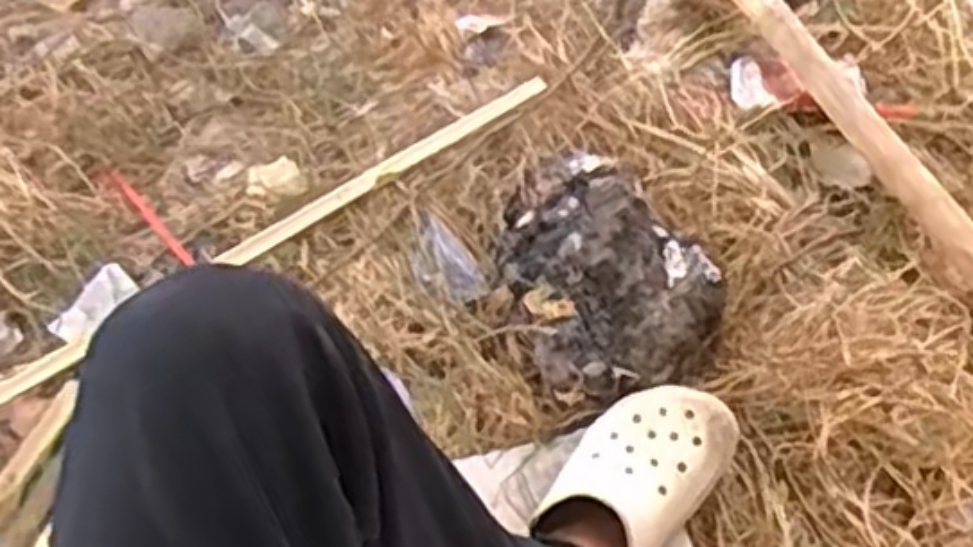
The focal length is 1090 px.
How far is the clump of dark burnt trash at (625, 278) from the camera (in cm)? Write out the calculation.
Endpoints: (513, 195), (692, 373)
Physical size ≈ 22.0 cm
Size in the image = √((692 - 513)² + (373 - 195)²) = 252 px
Depth = focal length × physical size / size in the image = 1090 × 22.0 / 252 = 95.2 cm
